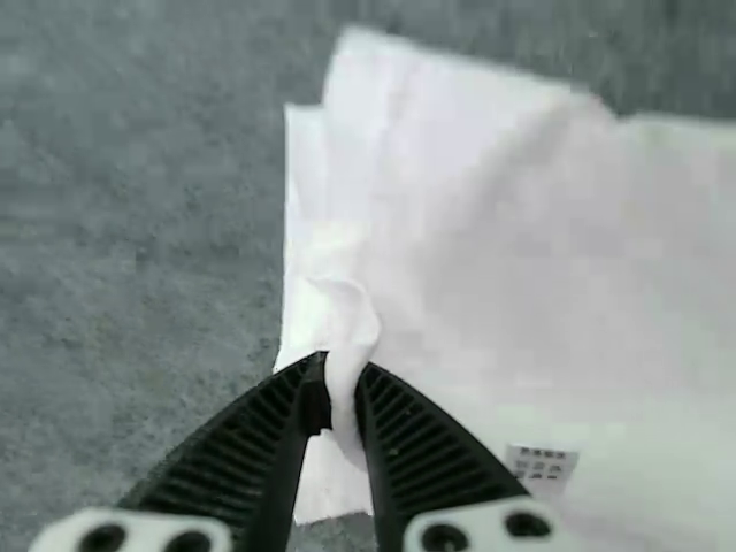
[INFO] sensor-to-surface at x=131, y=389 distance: 18.5cm
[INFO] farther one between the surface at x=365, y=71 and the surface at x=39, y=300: The surface at x=39, y=300
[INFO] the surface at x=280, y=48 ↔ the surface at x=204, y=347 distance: 10.1cm
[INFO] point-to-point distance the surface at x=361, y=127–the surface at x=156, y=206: 7.3cm
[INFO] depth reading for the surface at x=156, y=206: 17.3cm
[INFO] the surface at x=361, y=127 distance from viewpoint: 15.3cm
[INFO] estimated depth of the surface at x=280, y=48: 16.0cm
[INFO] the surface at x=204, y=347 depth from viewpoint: 18.0cm
